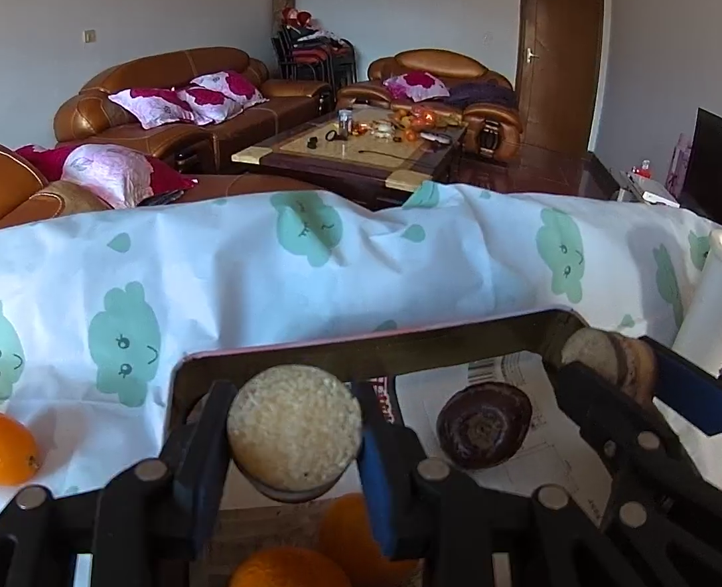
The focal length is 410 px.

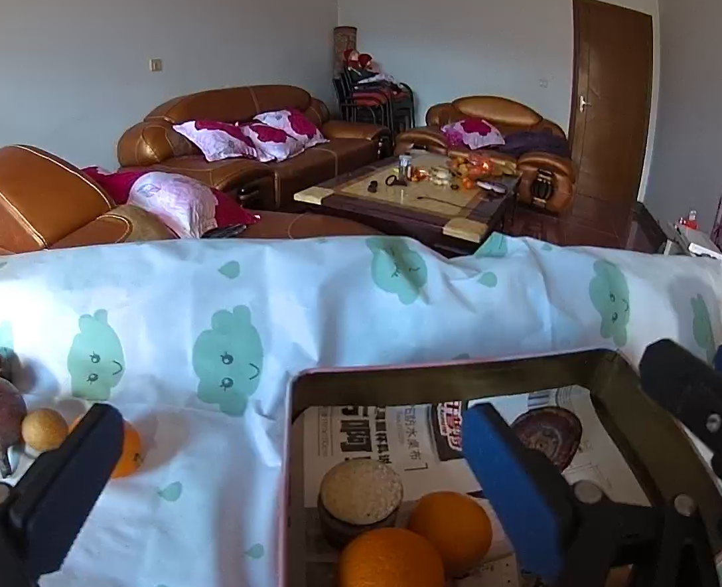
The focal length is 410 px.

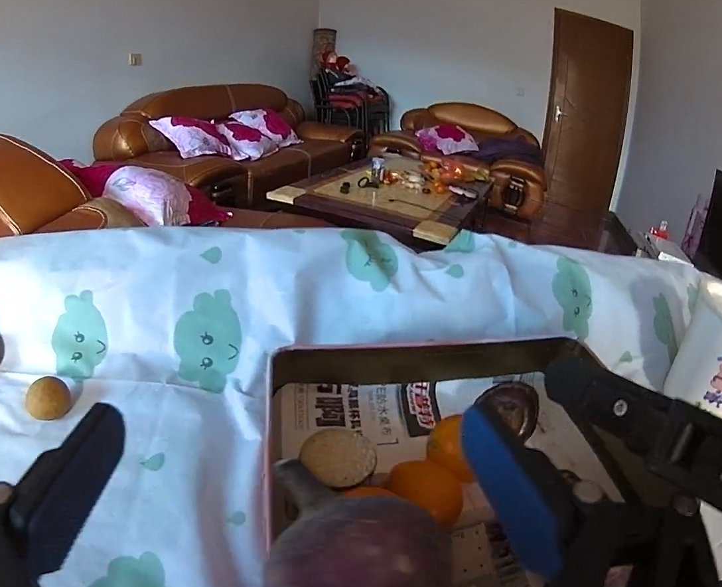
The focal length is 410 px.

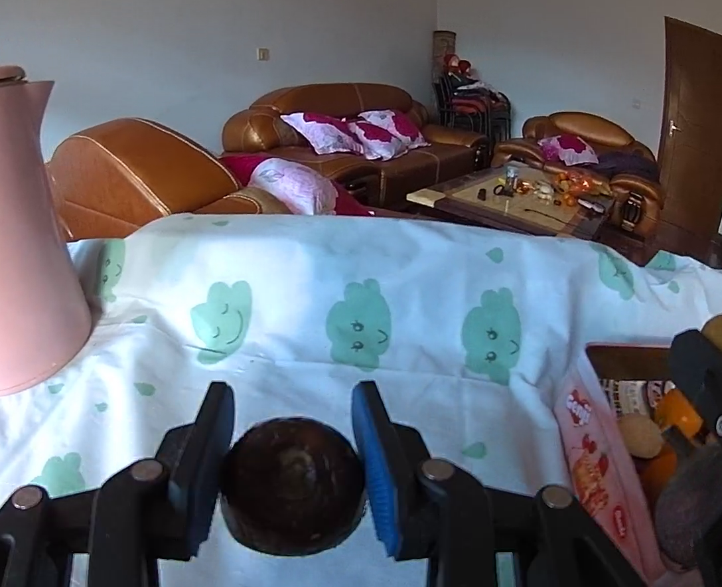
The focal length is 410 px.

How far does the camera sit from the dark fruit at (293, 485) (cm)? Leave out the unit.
9.3
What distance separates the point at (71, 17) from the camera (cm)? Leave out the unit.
134.0
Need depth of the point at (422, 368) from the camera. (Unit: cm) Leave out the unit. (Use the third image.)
23.5
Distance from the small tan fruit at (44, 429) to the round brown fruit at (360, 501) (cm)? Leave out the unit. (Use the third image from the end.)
17.1
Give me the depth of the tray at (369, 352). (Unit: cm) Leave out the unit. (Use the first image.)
18.1
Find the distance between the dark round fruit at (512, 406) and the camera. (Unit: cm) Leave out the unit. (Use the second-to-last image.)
20.8
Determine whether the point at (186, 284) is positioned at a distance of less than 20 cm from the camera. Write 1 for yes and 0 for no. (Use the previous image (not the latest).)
0
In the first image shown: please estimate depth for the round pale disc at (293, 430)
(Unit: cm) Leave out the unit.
9.4
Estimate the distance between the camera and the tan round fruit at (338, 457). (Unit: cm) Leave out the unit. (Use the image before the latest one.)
16.7
